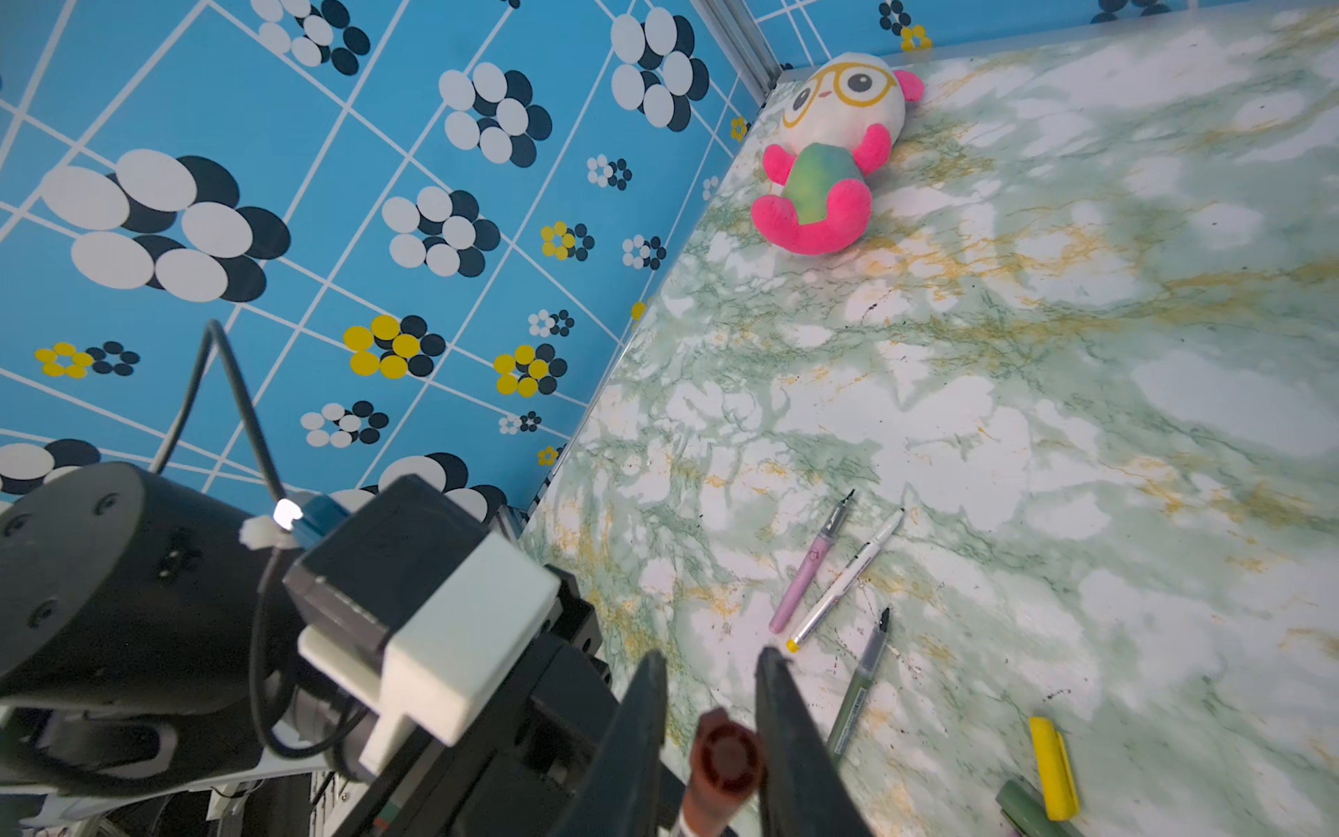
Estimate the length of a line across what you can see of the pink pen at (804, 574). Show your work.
Real size ≈ 12.0 cm
Endpoints: (773, 633), (850, 491)
Size in the image = √((850 − 773)² + (633 − 491)²) = 162 px
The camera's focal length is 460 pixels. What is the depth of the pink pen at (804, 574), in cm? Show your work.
Depth = focal length × real size ÷ size in the image = 460 × 12.0 ÷ 162 = 34.1 cm
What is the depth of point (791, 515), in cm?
39.8
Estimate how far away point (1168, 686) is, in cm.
23.1
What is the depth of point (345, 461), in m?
0.576
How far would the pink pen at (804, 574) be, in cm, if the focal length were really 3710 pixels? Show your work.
Depth = focal length × real size ÷ size in the image = 3710 × 12.0 ÷ 162 = 274.8 cm
